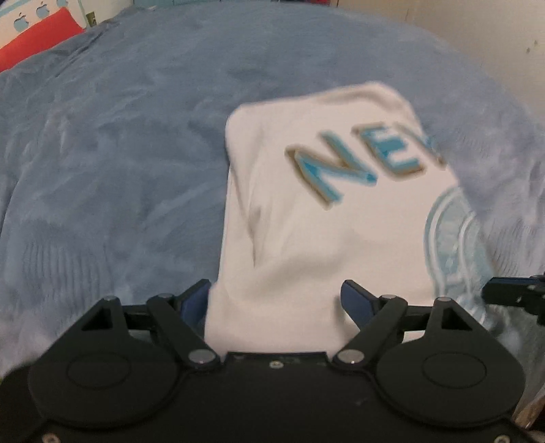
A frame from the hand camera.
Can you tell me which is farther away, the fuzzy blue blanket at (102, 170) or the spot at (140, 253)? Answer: The fuzzy blue blanket at (102, 170), I'd say.
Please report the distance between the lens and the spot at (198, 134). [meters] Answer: I'd estimate 0.302 meters.
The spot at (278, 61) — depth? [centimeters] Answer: Around 44.4 centimeters.
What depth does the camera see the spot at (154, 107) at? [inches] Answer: Somewhere near 13.5 inches.
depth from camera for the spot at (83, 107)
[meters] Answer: About 0.360 meters from the camera.
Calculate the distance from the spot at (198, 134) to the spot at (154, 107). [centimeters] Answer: roughly 12.9 centimeters
